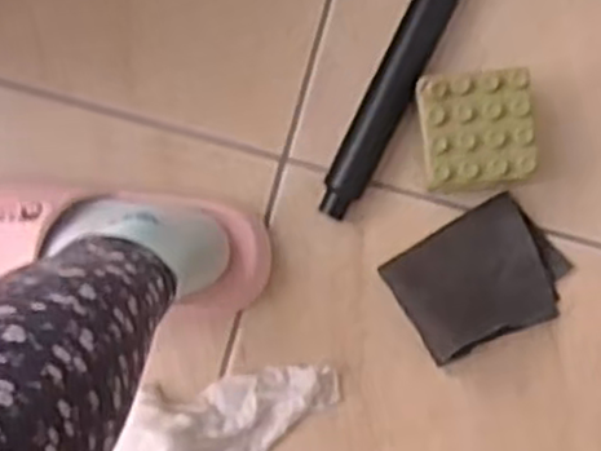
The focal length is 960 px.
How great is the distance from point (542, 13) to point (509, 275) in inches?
7.93

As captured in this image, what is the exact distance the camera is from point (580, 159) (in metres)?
0.727

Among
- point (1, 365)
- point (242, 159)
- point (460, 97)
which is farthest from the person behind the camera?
point (242, 159)

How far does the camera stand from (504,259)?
0.697 meters

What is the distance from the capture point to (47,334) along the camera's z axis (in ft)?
1.409

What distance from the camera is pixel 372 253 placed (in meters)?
0.729

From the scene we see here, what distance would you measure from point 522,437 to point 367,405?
12.0 cm

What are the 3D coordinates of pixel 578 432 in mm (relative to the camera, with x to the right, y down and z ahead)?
(208, 155, 714)

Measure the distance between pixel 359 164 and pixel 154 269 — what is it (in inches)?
8.13

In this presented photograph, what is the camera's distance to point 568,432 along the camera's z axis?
0.716 m

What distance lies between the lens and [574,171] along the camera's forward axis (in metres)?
0.725

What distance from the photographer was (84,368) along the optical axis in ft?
1.425

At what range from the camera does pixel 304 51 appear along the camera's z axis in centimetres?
74.6

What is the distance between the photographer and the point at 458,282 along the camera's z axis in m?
0.678

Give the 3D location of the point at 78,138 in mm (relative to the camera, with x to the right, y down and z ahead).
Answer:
(-175, -68, 759)

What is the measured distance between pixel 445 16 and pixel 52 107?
0.313m

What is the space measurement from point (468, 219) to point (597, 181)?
107 mm

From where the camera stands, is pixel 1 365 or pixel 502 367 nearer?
pixel 1 365

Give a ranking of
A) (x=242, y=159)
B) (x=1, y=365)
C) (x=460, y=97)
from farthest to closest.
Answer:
(x=242, y=159), (x=460, y=97), (x=1, y=365)

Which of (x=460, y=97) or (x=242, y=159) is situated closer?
(x=460, y=97)

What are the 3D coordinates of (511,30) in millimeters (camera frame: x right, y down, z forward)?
(159, -148, 725)

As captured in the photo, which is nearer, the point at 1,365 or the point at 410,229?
the point at 1,365

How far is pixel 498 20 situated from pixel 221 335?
320 millimetres
